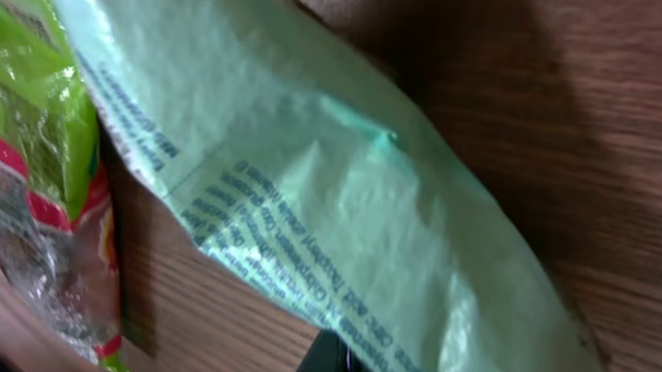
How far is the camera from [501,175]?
7.8 centimetres

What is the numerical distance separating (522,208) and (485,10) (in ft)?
0.123

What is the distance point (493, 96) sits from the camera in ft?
0.246

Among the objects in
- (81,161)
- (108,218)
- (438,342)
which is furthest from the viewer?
(108,218)

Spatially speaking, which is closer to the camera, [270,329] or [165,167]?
[165,167]

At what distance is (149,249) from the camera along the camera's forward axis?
16.6cm

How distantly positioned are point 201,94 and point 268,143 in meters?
0.012

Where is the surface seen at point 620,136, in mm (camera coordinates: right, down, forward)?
(48, -8, 66)

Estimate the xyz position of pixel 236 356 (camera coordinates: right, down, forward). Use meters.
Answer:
(-0.036, 0.065, 0.157)

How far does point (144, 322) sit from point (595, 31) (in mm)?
202

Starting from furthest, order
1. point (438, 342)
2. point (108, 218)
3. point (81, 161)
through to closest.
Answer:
point (108, 218) → point (81, 161) → point (438, 342)

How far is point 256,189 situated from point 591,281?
0.065 metres

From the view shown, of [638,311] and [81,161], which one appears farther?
[81,161]

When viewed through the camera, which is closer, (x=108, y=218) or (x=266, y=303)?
(x=266, y=303)

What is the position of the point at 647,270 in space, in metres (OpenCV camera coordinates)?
(0.056, 0.015, 0.069)

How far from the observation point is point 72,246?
0.492 feet

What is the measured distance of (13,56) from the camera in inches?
5.19

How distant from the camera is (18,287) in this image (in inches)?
7.23

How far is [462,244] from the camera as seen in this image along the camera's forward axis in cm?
6.1

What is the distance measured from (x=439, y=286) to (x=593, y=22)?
4.8 centimetres

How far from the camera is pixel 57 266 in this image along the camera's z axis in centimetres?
15.4

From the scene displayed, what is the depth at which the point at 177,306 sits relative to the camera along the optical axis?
169 millimetres

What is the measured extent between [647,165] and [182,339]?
0.174m
